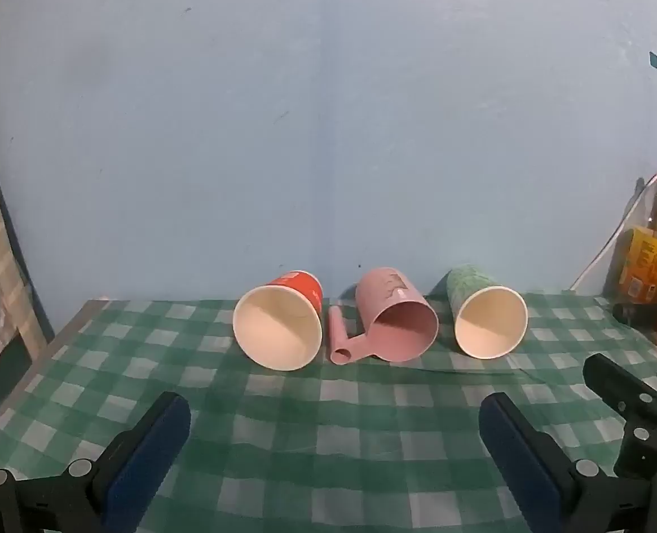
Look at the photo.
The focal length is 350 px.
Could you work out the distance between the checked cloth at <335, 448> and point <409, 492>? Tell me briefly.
Somewhere around 6.9 cm.
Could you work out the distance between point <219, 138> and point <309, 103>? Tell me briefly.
Somewhere around 11.4 cm.
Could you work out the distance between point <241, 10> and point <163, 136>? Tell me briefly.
Somewhere around 18.2 cm.
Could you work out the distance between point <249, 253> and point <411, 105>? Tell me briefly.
Somewhere around 27.7 cm.
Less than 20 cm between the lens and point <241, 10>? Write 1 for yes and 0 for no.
0
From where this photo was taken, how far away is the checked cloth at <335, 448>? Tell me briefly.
Somewhere near 24.6 cm.
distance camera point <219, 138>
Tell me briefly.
Estimated at 38.4 cm.
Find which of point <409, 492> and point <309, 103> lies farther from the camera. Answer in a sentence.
The farther one is point <309, 103>.
